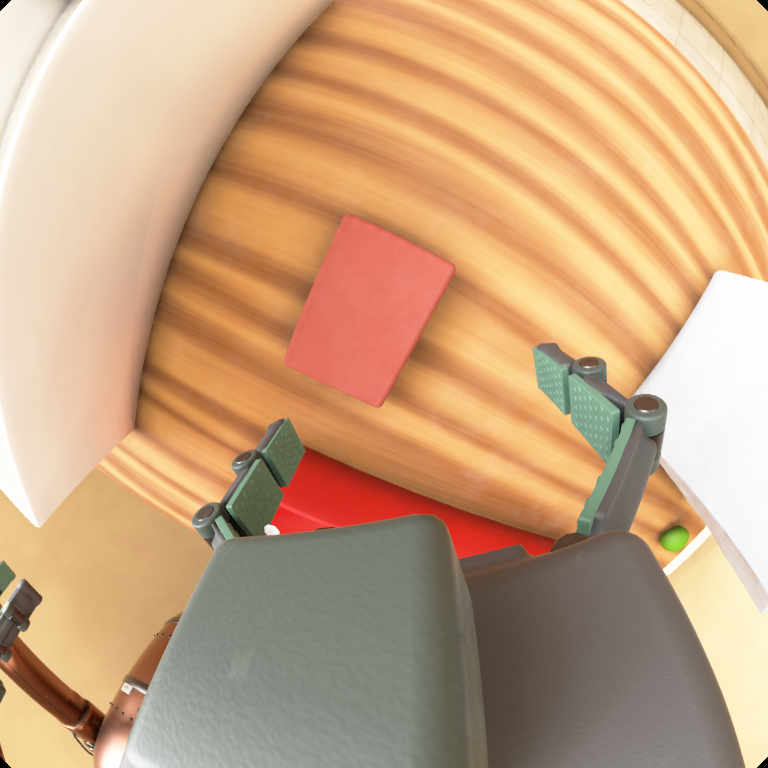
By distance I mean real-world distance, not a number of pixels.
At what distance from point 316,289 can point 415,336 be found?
0.081 m

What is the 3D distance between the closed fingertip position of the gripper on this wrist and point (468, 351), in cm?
13.0

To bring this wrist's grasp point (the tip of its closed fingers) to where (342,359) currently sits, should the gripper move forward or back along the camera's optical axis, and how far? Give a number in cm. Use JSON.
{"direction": "forward", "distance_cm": 7.6}

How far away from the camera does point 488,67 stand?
6.75 inches

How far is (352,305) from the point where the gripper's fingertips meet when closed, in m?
0.097

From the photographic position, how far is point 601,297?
0.248 meters

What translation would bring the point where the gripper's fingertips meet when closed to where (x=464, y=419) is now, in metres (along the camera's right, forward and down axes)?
(0.064, 0.136, 0.024)

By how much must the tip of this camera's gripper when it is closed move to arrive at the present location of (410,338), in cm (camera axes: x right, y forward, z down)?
(0.5, 6.6, -4.4)

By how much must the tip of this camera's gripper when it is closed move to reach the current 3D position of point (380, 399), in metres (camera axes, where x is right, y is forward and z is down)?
(-0.018, 0.088, 0.002)

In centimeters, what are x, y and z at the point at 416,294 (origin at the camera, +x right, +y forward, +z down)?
(2.3, 22.4, -6.4)

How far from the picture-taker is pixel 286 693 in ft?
0.053

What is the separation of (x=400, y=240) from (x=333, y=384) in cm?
12.2

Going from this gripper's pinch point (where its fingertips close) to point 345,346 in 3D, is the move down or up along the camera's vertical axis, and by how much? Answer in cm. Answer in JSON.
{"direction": "up", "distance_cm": 3.9}

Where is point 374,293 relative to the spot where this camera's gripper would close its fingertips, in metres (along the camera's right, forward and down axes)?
(-0.022, 0.054, -0.075)

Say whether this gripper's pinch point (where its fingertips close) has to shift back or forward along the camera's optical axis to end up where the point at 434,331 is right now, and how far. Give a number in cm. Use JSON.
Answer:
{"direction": "forward", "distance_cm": 10.3}

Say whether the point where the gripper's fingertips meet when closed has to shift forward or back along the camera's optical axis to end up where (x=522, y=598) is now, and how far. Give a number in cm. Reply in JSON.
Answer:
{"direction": "back", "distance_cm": 13.6}

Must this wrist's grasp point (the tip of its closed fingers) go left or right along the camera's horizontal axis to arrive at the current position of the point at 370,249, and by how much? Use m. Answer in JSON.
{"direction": "left", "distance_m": 0.024}

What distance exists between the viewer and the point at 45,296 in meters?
0.118

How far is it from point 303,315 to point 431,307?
96 mm

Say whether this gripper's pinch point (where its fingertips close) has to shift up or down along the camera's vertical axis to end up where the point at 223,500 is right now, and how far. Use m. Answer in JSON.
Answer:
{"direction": "down", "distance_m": 0.039}
